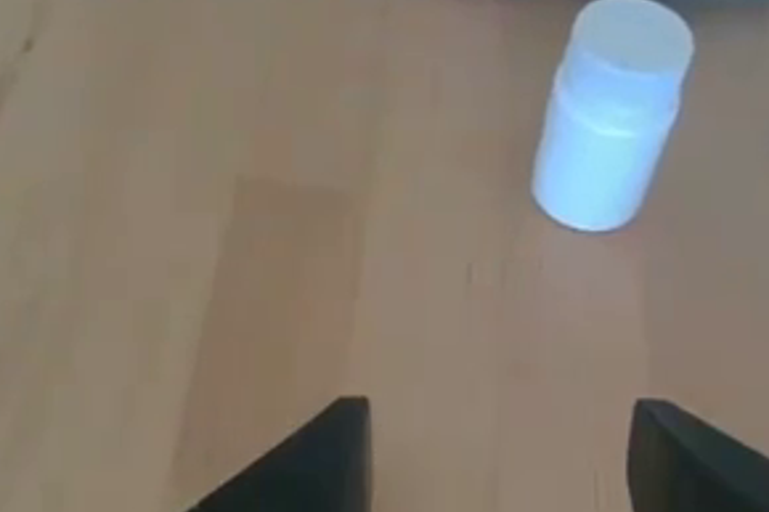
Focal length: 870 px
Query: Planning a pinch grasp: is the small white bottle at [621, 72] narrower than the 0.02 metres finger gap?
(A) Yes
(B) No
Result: (B)
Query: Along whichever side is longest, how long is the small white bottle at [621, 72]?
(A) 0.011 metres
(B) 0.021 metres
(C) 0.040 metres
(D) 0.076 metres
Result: (D)
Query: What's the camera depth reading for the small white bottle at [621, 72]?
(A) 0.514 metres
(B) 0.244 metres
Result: (B)
